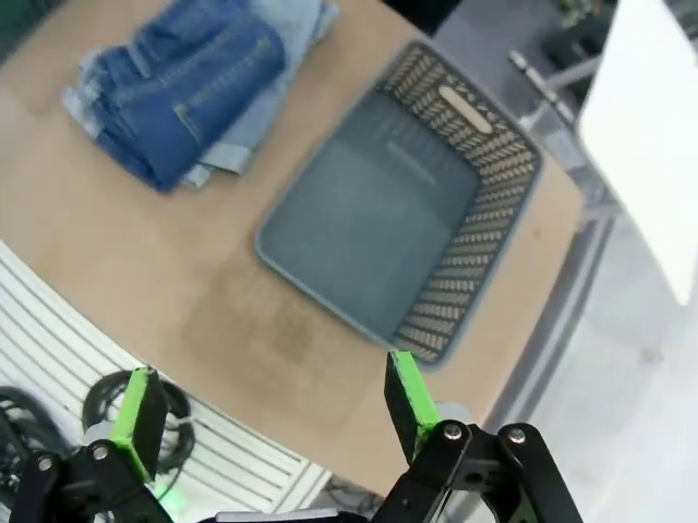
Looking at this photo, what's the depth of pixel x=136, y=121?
34.3 centimeters
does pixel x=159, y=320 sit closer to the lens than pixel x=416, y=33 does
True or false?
true
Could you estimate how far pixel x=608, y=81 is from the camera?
69.7 centimeters
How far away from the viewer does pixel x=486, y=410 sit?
54.0 centimeters
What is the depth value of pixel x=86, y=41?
37.6 centimeters
